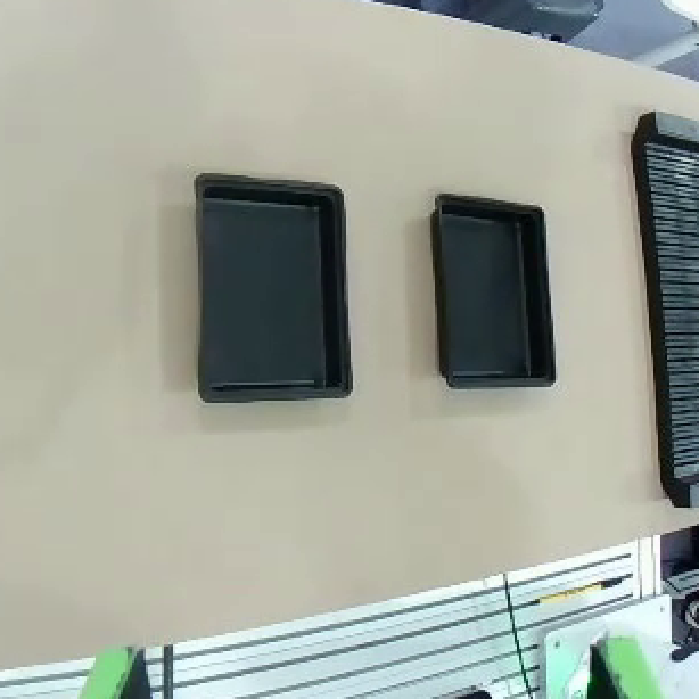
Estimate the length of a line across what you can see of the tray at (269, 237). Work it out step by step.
Physical span ≈ 12.8 cm
Edge pixels: (202, 289), (345, 287)
Span in pixels = √((345 − 202)² + (289 − 287)²) = 143 px
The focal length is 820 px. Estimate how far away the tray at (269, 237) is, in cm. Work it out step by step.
Distance = focal length × physical span / span in pixels = 820 × 12.8 / 143 = 73.4 cm
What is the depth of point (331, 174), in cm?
74.7
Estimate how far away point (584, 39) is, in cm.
212.7
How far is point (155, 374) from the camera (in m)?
0.663
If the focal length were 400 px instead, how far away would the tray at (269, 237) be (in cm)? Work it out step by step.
Distance = focal length × physical span / span in pixels = 400 × 12.8 / 143 = 35.8 cm
